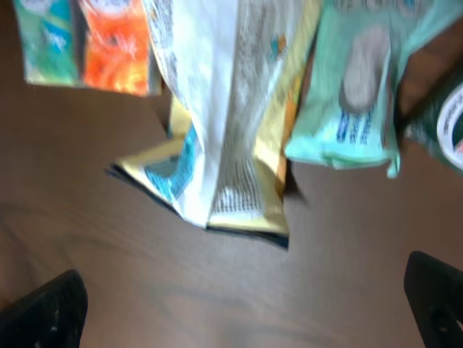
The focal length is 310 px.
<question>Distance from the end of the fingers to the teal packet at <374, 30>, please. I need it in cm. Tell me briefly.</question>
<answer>Distance is 14.5 centimeters.</answer>
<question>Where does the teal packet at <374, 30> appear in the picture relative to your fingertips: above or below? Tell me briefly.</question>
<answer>The teal packet at <374, 30> appears above the fingertips in the picture.</answer>
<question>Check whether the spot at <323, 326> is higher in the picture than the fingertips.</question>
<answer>No.</answer>
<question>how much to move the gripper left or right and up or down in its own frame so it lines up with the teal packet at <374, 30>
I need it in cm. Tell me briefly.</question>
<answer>Move 7.1 centimeters to the right and 7.1 centimeters up.</answer>
